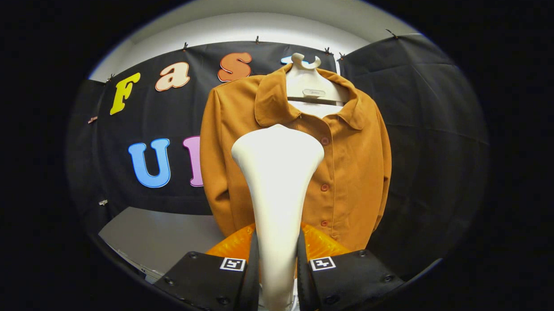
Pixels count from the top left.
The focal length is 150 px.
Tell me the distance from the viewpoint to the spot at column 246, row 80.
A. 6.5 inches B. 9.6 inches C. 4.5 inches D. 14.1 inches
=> B. 9.6 inches
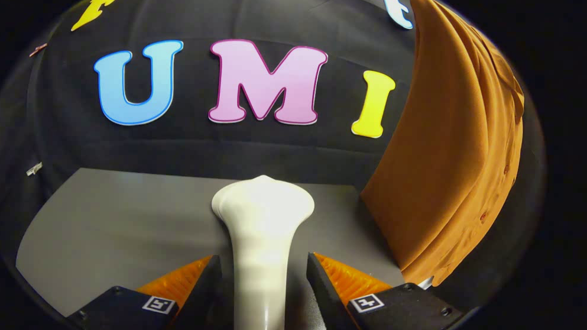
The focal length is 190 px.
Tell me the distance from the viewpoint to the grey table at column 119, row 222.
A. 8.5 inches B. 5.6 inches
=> B. 5.6 inches
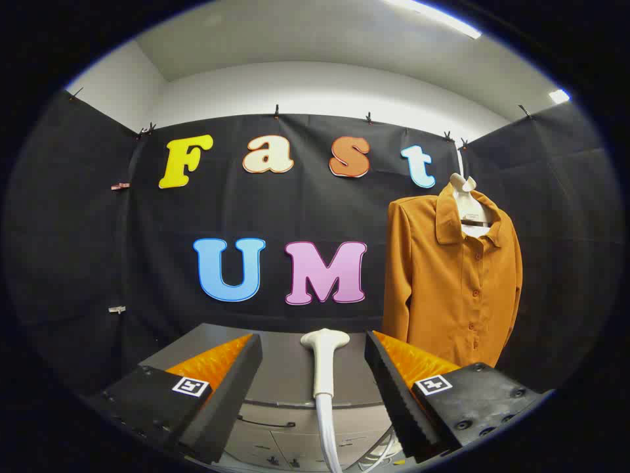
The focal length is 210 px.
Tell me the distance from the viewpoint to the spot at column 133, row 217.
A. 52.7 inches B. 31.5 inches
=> B. 31.5 inches
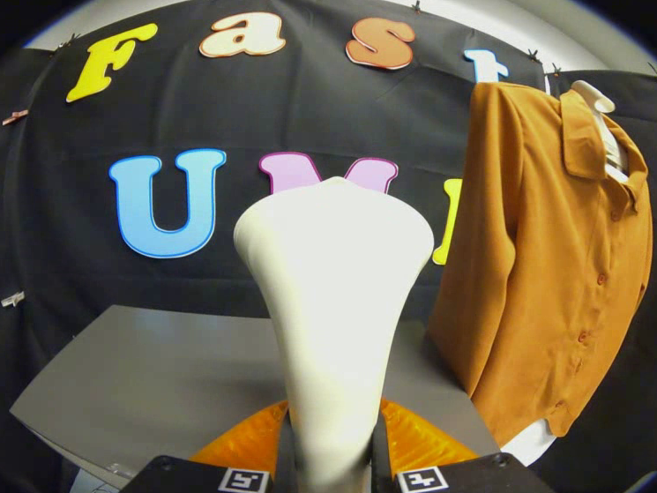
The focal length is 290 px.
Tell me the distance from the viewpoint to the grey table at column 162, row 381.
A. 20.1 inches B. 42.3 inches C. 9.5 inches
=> C. 9.5 inches
